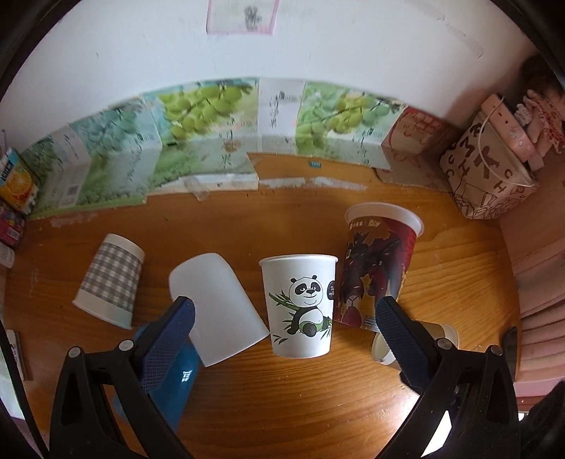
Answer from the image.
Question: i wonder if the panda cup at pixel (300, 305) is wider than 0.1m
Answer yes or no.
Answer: no

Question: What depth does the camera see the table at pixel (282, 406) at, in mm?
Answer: 176mm from the camera.

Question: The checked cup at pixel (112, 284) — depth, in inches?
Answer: About 6.0in from the camera.

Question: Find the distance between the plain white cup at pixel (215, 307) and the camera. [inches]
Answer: 6.4in.

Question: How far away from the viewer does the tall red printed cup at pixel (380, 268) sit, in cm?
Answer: The depth is 17.6cm.

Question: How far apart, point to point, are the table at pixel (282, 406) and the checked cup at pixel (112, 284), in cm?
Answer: It comes to 20.8cm.

